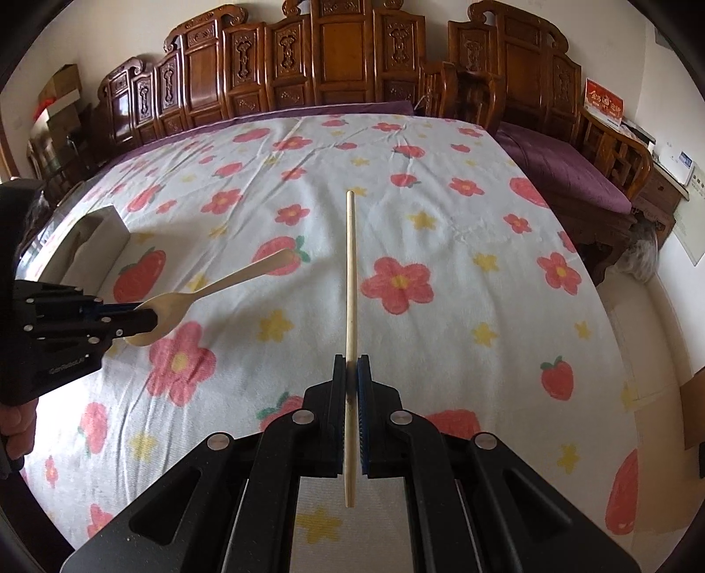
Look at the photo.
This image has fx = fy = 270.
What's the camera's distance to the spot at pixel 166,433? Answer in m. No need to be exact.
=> about 0.14 m
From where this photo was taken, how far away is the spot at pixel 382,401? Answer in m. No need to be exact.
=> about 0.09 m
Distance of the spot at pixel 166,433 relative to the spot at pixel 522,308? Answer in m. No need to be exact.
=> about 0.28 m
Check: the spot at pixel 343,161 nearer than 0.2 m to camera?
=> nope
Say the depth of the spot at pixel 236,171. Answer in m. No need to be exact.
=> about 0.34 m
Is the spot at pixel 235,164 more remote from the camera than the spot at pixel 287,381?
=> yep
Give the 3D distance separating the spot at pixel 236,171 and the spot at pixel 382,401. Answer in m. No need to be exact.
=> about 0.38 m
